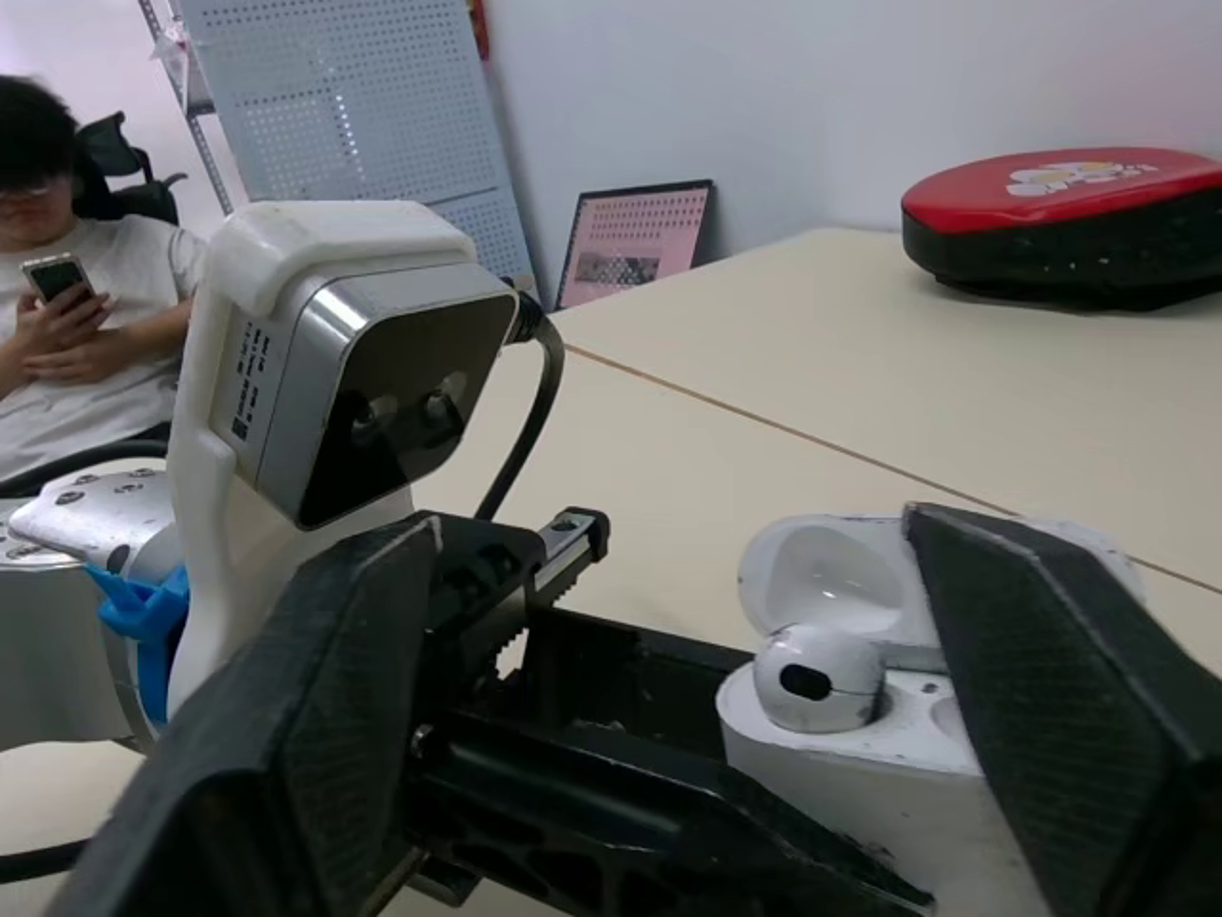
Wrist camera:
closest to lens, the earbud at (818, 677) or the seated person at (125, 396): The earbud
